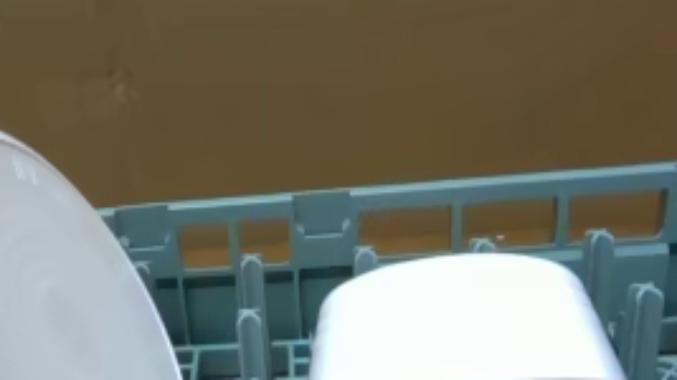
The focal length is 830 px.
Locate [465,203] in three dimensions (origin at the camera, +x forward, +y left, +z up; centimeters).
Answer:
(44.0, -6.2, -0.8)

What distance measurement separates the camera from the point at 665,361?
43.3 centimetres

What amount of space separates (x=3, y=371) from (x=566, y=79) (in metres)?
0.473

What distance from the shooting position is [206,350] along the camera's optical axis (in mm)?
454

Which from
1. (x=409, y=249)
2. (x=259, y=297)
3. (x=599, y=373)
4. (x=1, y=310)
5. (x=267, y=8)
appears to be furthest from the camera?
(x=267, y=8)

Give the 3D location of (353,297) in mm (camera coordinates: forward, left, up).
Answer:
(311, -5, -40)

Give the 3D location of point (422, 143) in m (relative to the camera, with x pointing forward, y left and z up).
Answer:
(0.615, -0.056, 0.032)

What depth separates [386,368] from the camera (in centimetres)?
28.0

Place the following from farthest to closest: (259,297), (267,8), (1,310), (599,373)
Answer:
(267,8) → (259,297) → (599,373) → (1,310)

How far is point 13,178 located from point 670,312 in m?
0.348

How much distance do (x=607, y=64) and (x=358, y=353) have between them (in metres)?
0.383

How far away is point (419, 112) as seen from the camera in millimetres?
608

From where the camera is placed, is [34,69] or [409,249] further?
[34,69]

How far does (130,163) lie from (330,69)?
0.162 meters

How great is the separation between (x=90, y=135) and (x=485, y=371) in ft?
1.360

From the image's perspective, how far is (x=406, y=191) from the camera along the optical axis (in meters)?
0.435

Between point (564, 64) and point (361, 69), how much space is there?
135 millimetres

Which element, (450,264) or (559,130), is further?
(559,130)

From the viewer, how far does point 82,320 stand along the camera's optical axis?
28.6cm

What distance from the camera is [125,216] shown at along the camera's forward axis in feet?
1.430

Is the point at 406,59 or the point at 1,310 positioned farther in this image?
the point at 406,59

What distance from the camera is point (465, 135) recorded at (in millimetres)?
615

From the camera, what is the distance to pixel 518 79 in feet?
1.985
